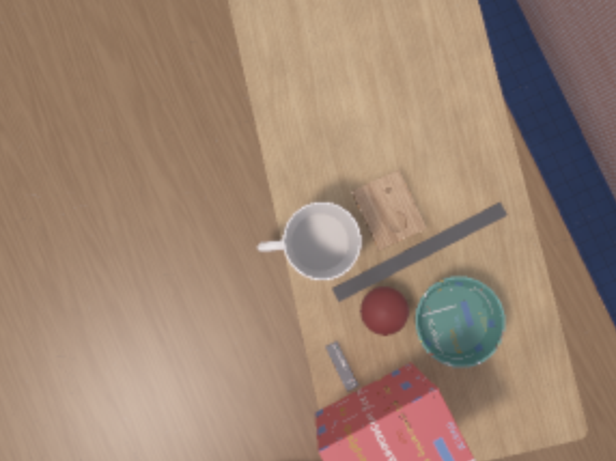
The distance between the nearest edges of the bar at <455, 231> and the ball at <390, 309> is 1 cm.
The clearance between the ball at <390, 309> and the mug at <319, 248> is 4 cm.
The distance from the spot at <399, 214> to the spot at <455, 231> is 7 cm.
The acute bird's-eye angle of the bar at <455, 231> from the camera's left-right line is 27 degrees.
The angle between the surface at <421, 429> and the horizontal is 0 degrees.
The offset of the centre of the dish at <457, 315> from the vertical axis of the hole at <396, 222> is 13 cm.
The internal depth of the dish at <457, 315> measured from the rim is 4 cm.
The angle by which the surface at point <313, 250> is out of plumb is 90 degrees.
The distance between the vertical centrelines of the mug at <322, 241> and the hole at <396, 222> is 9 cm.
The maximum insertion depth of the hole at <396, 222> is 1 cm.
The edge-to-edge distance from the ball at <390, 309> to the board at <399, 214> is 4 cm.
